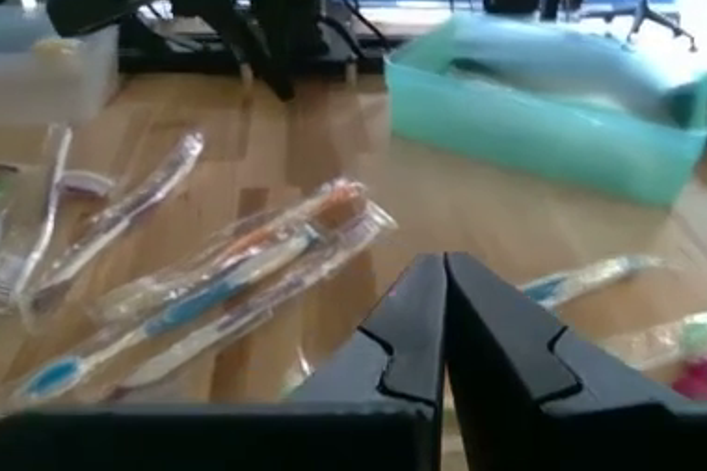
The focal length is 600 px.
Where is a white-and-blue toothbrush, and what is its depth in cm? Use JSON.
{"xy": [60, 375], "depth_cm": 27.6}
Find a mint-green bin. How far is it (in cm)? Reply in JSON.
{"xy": [560, 138], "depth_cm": 45.7}
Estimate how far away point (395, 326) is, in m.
0.07
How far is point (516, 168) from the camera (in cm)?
48.9
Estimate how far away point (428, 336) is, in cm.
7.2
